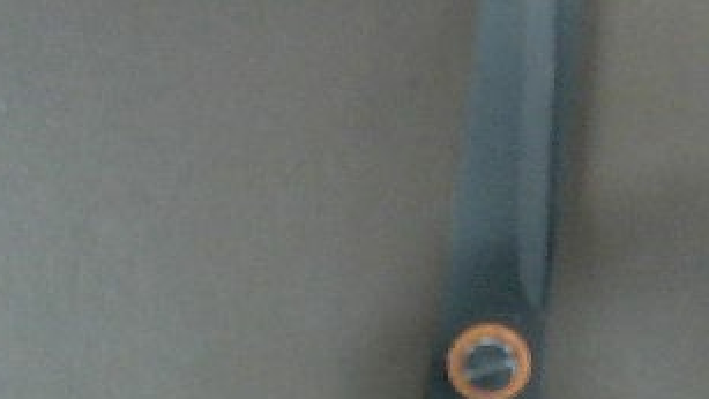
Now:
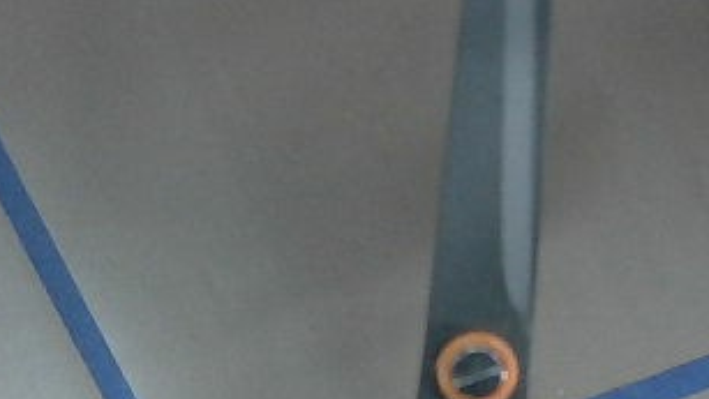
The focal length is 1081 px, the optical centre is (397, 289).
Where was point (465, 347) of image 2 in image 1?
moved
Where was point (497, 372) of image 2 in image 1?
moved
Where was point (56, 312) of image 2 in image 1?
out of view
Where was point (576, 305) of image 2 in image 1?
out of view
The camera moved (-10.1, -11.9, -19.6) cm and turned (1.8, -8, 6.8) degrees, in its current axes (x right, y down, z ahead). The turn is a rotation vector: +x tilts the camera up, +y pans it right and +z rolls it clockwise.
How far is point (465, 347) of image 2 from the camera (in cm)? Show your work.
Same point in image 1: it moved, so can't triangulate
Depth ≈ 14.4 cm
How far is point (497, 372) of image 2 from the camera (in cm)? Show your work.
Same point in image 1: it moved, so can't triangulate
Depth ≈ 14.3 cm
